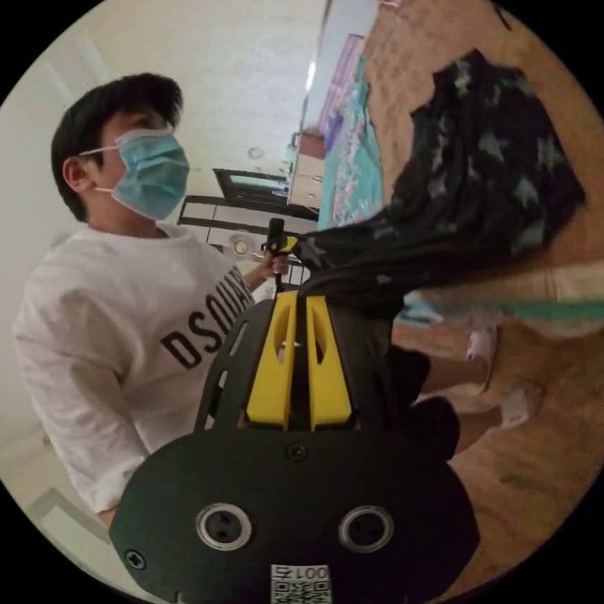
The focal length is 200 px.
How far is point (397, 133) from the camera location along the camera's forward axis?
2.056 feet

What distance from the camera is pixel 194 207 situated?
15.063 ft

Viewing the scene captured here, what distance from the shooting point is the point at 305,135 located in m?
2.361

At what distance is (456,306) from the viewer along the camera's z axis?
36.4 cm

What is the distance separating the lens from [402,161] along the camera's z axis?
0.621 m

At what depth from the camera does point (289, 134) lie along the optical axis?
248.0 centimetres

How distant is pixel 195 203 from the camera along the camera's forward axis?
4.588 metres

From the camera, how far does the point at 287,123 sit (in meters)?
2.254

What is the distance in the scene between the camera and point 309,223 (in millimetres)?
5028
